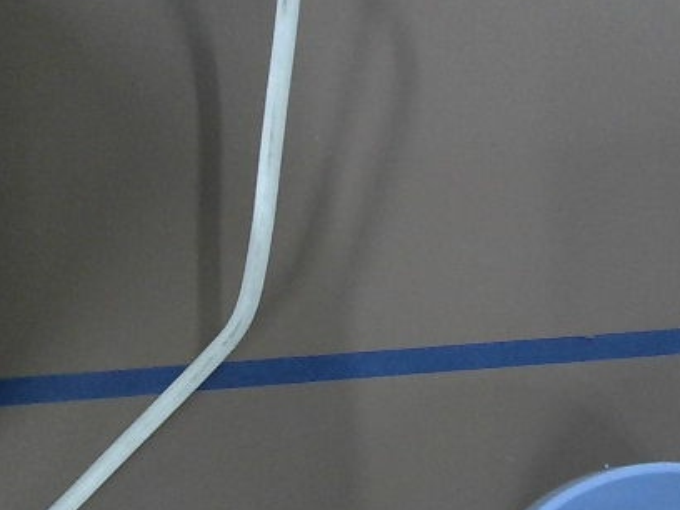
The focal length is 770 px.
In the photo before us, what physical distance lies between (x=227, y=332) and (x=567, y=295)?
121 mm

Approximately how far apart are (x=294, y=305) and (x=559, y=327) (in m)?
0.095

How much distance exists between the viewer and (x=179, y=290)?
10.36 inches

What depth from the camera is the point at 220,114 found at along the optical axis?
0.888ft

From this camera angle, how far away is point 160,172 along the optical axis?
26.7cm

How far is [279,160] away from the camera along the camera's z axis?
0.890ft

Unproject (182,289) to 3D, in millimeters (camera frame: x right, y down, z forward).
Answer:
(-52, 12, 263)

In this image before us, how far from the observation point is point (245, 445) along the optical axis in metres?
0.257

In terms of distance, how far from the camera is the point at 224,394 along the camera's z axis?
259 millimetres

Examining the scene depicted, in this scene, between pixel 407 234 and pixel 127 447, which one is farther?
pixel 407 234

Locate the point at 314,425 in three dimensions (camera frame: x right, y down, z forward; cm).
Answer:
(-0.9, 5.8, 26.1)

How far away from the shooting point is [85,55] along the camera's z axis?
0.888 ft

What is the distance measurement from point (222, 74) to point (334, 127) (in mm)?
42

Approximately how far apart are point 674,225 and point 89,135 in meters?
0.209

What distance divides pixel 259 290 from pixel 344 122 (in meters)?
0.068

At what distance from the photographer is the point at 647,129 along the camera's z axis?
0.283 meters

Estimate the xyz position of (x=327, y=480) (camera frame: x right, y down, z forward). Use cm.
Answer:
(-0.4, 7.7, 25.9)

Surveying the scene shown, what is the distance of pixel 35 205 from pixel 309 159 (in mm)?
91

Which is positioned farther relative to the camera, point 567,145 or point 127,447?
point 567,145

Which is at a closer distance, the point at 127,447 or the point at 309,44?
the point at 127,447

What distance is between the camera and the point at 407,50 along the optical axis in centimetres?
28.3
